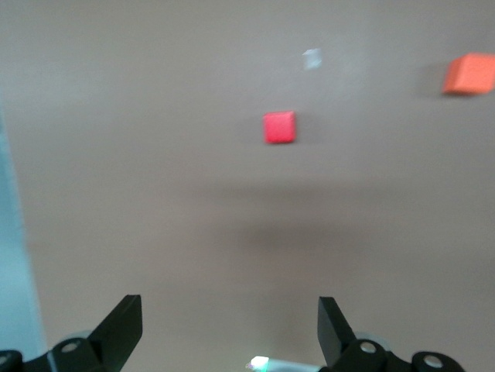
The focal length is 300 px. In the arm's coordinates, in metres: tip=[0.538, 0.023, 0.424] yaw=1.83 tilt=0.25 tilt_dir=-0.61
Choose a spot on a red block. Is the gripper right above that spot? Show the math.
Red block: at (278, 128)
Spot straight below the gripper: (286, 167)
Error right in the picture ≈ -0.009 m
Error up in the picture ≈ 0.076 m
Picture right, in the arm's axes = (cos(yaw), sin(yaw)) = (cos(1.83), sin(1.83)) = (-0.256, 0.967)
Picture up, in the arm's axes = (-sin(yaw), cos(yaw)) = (-0.967, -0.256)
Move = error right * picture right + error up * picture up = -0.009 * (-0.256, 0.967) + 0.076 * (-0.967, -0.256) = (-0.071, -0.028) m
New position = tip + move = (0.538, 0.023) + (-0.071, -0.028) = (0.467, -0.005) m
Length of the move = sqrt((-0.071)^2 + (-0.028)^2) = 0.076 m
Lined up (within 0.02 m)? 0.076 >= 0.02, so no
